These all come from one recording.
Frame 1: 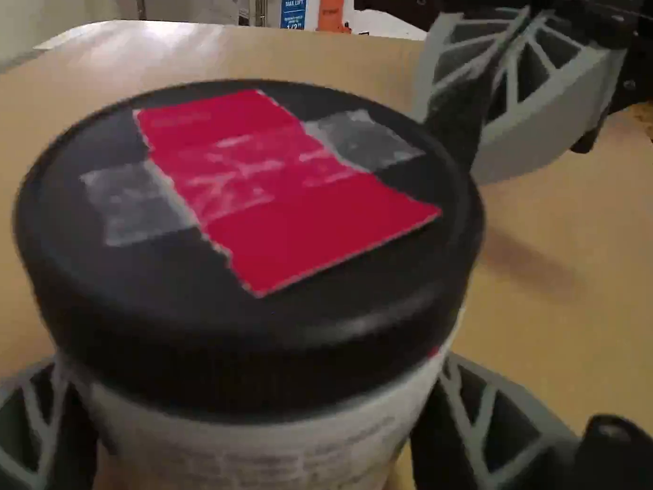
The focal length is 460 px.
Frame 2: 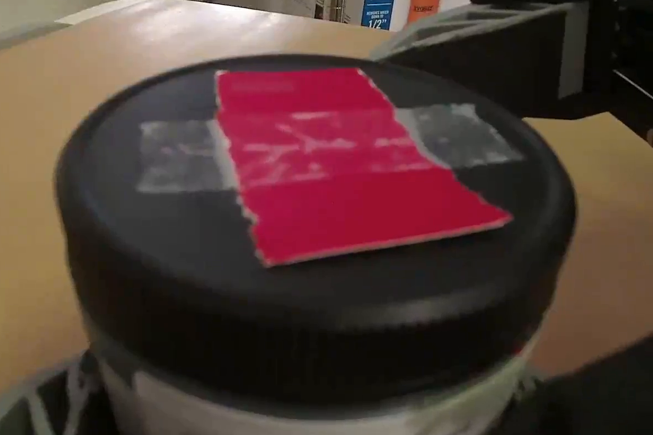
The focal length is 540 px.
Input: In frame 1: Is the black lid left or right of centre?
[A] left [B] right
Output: [A] left
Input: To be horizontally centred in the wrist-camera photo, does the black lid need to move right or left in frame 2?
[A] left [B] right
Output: [B] right
